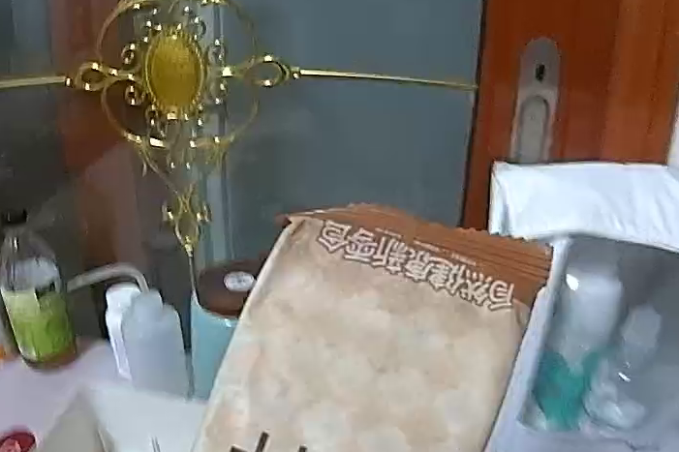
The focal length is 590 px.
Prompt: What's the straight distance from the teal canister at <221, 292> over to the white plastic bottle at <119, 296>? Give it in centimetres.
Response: 13.0 cm.

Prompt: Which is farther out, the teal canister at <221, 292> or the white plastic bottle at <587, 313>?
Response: The teal canister.

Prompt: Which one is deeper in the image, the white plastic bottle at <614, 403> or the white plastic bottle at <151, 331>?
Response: The white plastic bottle at <151, 331>.

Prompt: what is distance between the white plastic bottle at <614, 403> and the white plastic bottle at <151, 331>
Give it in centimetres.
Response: 42.9 cm.

